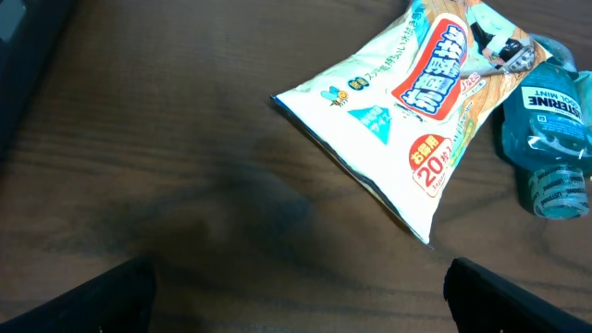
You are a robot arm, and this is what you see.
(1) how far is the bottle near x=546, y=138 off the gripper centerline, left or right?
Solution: Looks like 18.7 centimetres to the right.
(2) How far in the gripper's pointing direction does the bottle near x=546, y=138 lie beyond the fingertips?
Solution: The bottle near x=546, y=138 is 14.1 centimetres ahead.
